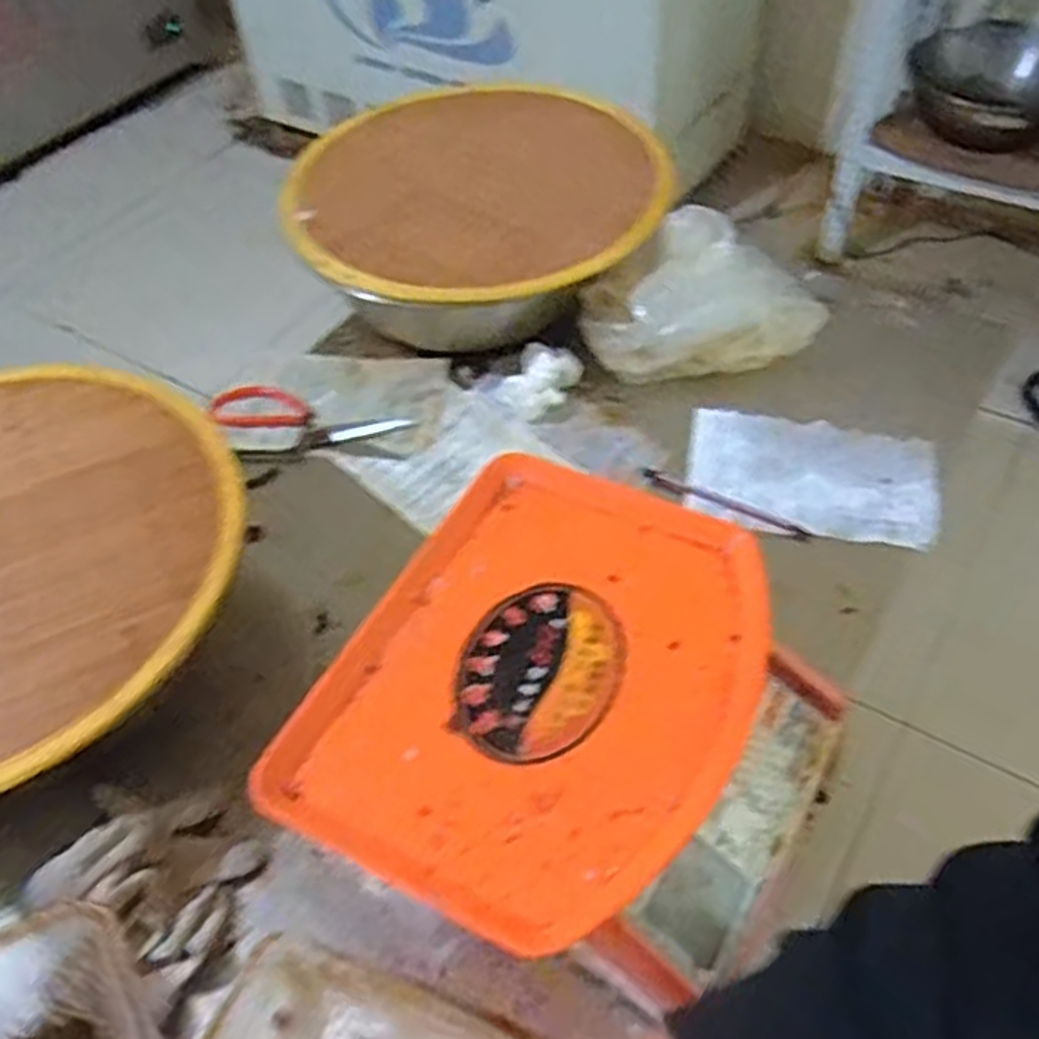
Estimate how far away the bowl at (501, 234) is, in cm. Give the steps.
Edge pixels: (280, 199), (676, 199)
Real size parallel to the image plane ≈ 40.2 cm
Size in the image = 676 - 280 = 396 px
Focal length ≈ 920 px
Depth = focal length × real size / size in the image = 920 × 40.2 / 396 = 93.4 cm
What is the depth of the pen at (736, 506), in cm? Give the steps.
Edge pixels: (641, 472), (813, 537)
Real size parallel to the image plane ≈ 15.5 cm
Size in the image = √((813 - 641)² + (537 - 472)²) = 184 px
Depth = focal length × real size / size in the image = 920 × 15.5 / 184 = 77.5 cm
